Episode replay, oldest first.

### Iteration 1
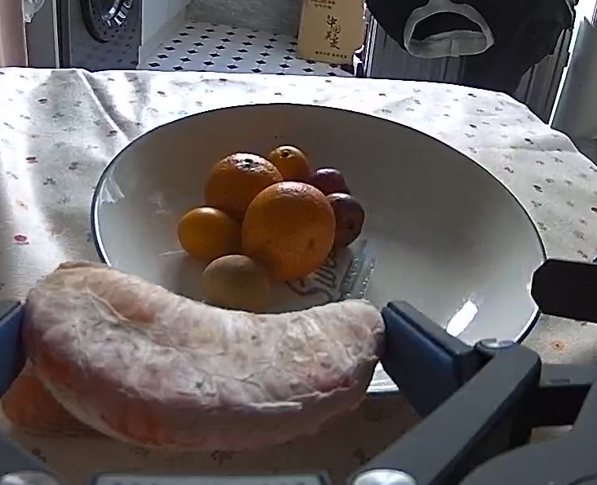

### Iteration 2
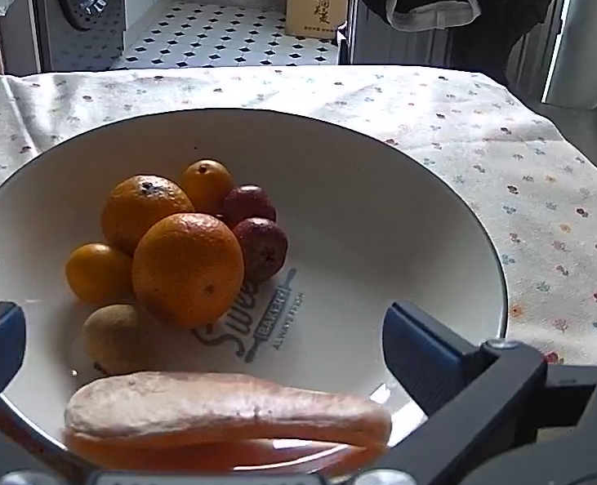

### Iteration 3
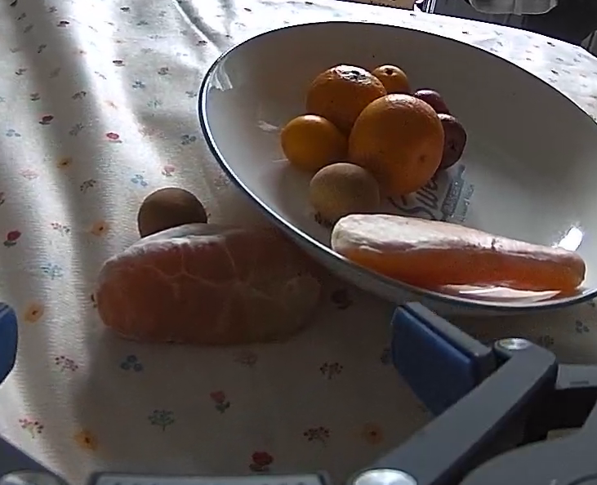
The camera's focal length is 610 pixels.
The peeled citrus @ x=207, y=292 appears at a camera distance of 19.2cm.
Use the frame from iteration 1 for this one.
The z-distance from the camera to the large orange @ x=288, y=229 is 25.6cm.
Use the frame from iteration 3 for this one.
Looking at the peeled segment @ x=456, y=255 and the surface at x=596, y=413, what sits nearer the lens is the surface at x=596, y=413.
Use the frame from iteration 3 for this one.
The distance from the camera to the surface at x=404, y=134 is 24.4cm.
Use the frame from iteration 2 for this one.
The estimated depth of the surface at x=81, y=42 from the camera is 170.2cm.
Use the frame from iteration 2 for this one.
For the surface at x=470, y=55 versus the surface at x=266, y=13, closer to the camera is the surface at x=470, y=55.
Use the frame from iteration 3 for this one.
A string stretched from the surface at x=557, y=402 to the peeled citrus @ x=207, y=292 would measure 12.5cm.
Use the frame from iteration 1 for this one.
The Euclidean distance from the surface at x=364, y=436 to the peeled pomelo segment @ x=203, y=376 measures 12.2cm.
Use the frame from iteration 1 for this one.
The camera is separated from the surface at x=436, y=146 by 33.6cm.
